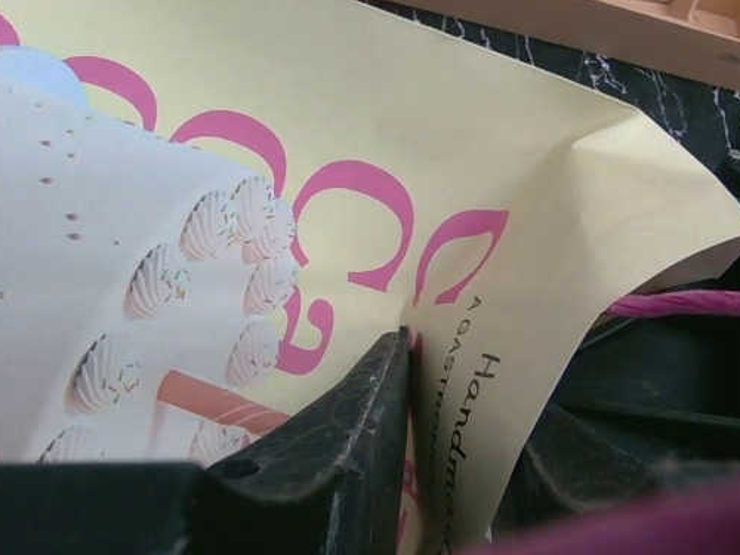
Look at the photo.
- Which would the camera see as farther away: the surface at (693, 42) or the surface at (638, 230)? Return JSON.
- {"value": "surface at (693, 42)"}
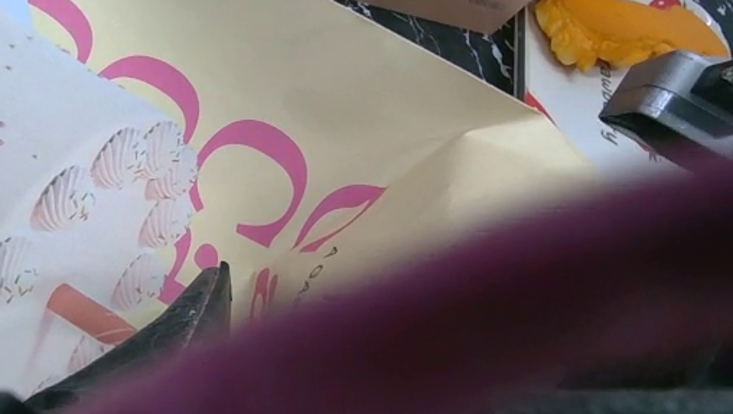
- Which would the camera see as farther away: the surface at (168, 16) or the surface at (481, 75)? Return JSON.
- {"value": "surface at (481, 75)"}
